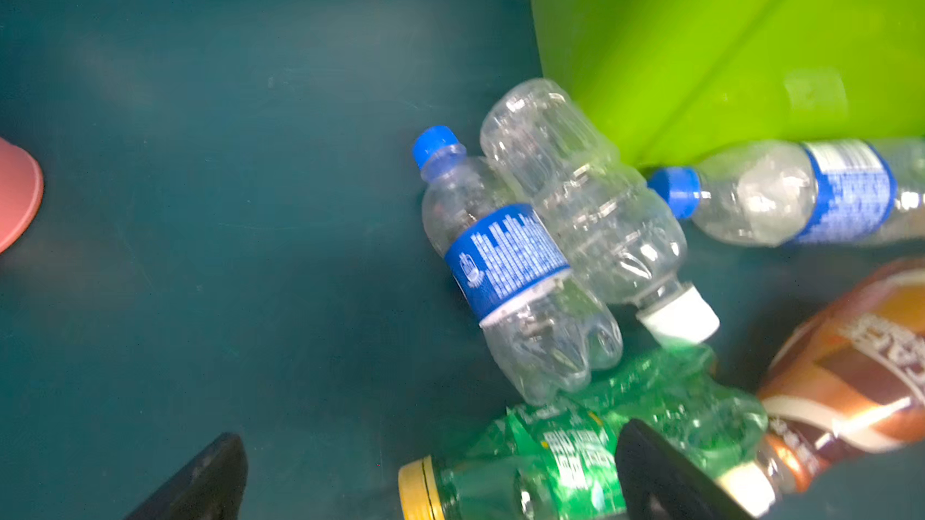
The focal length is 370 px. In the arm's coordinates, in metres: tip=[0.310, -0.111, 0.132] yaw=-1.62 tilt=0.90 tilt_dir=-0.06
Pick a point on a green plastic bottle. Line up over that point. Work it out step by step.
Green plastic bottle: pixel (536, 474)
Going straight down, the gripper lands at: (418, 426)
Offset right in the image ≈ 0.047 m
Offset up in the image ≈ -0.015 m
Image right, in the arm's axes = (cos(yaw), sin(yaw)) = (cos(-1.62), sin(-1.62)) = (-0.049, -0.999)
Image up, in the arm's axes = (-sin(yaw), cos(yaw)) = (0.999, -0.049)
Move = offset right × image right + offset up × image up = 0.047 × (-0.049, -0.999) + (-0.015) × (0.999, -0.049) = (-0.017, -0.046) m
New position = tip + move = (0.310, -0.111) + (-0.017, -0.046) = (0.293, -0.157) m
Length of the move = √((-0.017)² + (-0.046)²) = 0.049 m
Already lined up (within 0.02 m)? 0.049 ≥ 0.02, so no
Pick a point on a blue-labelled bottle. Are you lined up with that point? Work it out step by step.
Blue-labelled bottle: pixel (554, 335)
Going straight down, the gripper lands at: (418, 426)
Offset right in the image ≈ 0.063 m
Offset up in the image ≈ 0.036 m
Image right, in the arm's axes = (cos(yaw), sin(yaw)) = (cos(-1.62), sin(-1.62)) = (-0.049, -0.999)
Image up, in the arm's axes = (-sin(yaw), cos(yaw)) = (0.999, -0.049)
Move = offset right × image right + offset up × image up = 0.063 × (-0.049, -0.999) + 0.036 × (0.999, -0.049) = (0.033, -0.065) m
New position = tip + move = (0.310, -0.111) + (0.033, -0.065) = (0.343, -0.176) m
Length of the move = √(0.033² + (-0.065)²) = 0.073 m
Lined up (within 0.02 m)? 0.073 ≥ 0.02, so no
